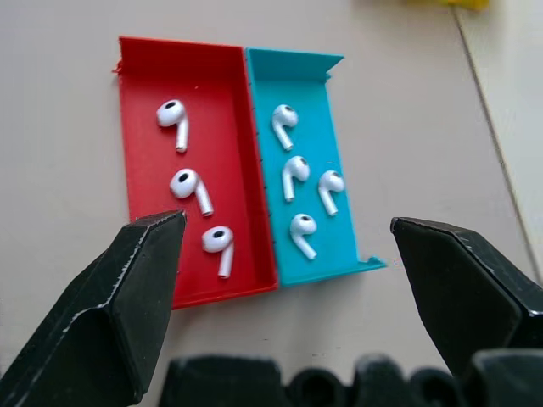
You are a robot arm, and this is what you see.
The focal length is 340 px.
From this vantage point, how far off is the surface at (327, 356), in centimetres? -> 20.9 centimetres
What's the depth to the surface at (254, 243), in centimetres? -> 20.3 centimetres
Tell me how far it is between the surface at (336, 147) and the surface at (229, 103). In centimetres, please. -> 8.3 centimetres
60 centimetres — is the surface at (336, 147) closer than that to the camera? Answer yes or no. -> yes
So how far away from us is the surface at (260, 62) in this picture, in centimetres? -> 22.1 centimetres
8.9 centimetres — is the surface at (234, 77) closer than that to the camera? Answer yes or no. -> no
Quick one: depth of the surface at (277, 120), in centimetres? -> 23.0 centimetres
